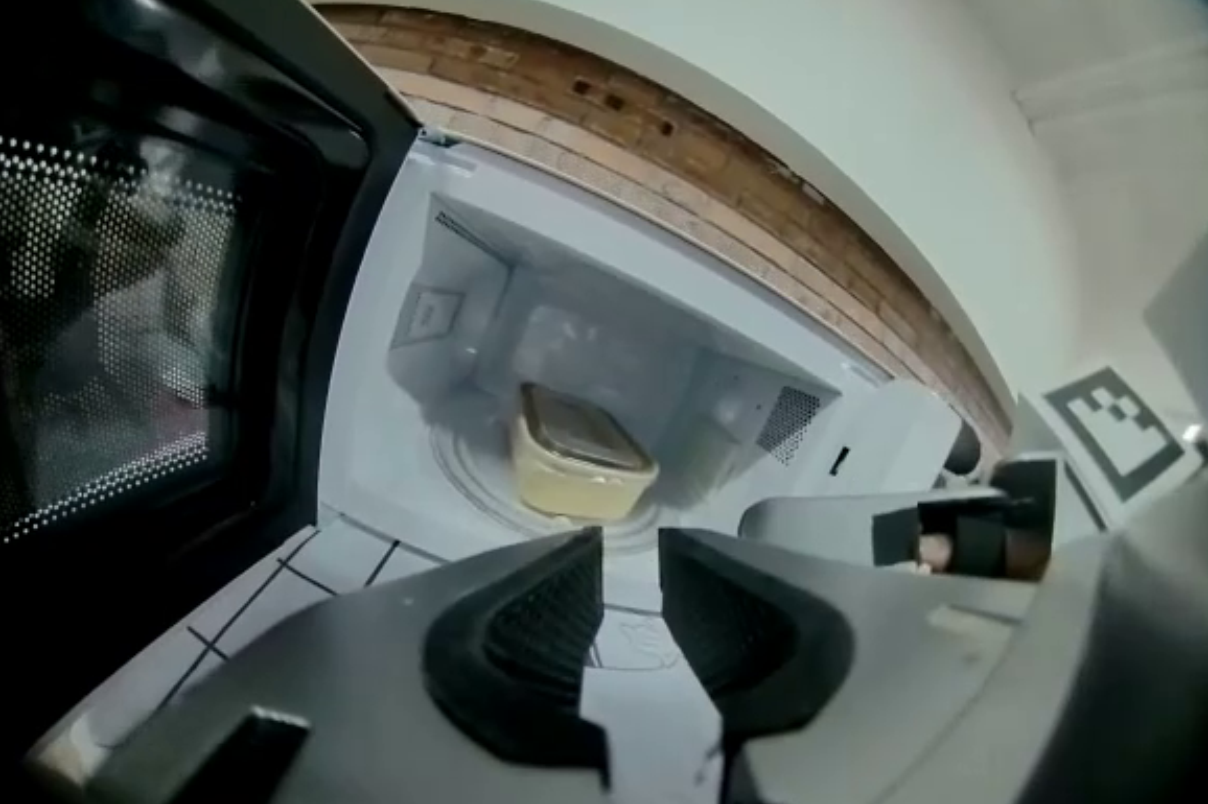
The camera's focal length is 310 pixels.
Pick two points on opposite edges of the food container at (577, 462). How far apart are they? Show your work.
Real size ≈ 10.7 cm
Edges: (514, 439), (647, 487)
Apparent size = √((647 − 514)² + (487 − 439)²) = 141 px
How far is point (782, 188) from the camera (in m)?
0.596
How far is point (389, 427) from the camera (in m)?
0.198
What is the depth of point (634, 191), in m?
0.561
